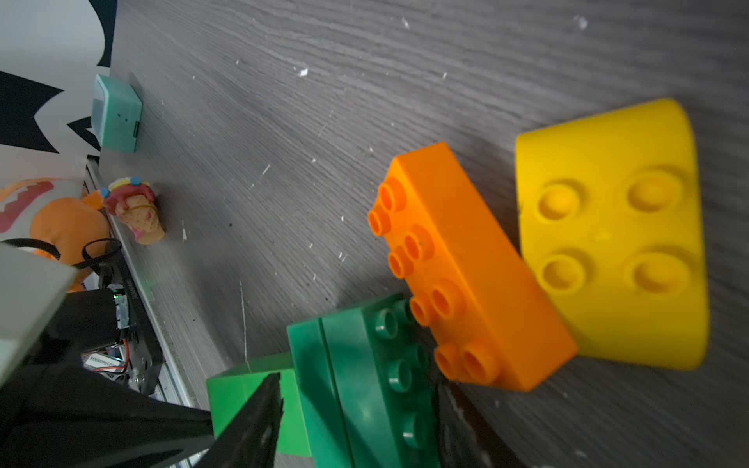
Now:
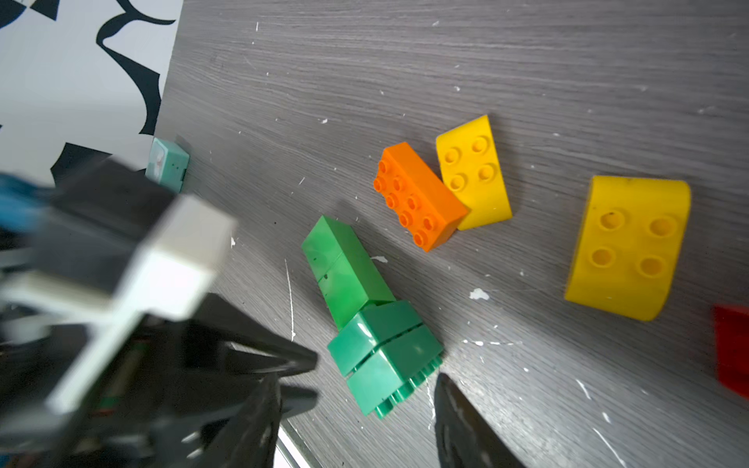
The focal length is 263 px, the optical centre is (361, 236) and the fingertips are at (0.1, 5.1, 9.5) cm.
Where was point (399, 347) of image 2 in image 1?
out of view
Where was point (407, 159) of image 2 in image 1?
[443, 190]
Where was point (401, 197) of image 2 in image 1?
[421, 273]
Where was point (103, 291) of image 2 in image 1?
out of view
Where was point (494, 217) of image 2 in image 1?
[642, 359]
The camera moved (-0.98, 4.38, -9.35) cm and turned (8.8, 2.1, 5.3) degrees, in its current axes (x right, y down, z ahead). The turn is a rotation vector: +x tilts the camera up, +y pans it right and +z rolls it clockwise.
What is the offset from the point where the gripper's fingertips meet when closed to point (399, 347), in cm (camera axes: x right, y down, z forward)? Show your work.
Match in image 1: out of view, so can't triangulate
Depth ≈ 14.2 cm
Right of the camera ≈ 2.1 cm
Down from the camera ≈ 5.6 cm
From the fingertips = (right, down, depth) − fingertips = (2.1, 5.6, 14.2) − (0.1, 5.1, 9.5) = (2.0, 0.5, 4.7) cm
Is that point where the fingertips would close? no
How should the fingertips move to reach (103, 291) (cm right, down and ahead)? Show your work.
Match in image 1: out of view, so can't triangulate
Depth ≈ 8.3 cm
Right of the camera = (x − centre x) × depth ÷ focal length = (103 − 361) × 8.3 ÷ 263 = -8.1 cm
Down from the camera = (y − centre y) × depth ÷ focal length = (291 − 236) × 8.3 ÷ 263 = 1.7 cm
From the fingertips = (right, down, depth) − fingertips = (-8.1, 1.7, 8.3) − (0.1, 5.1, 9.5) = (-8.2, -3.4, -1.2) cm
Is that point where the fingertips would close? no
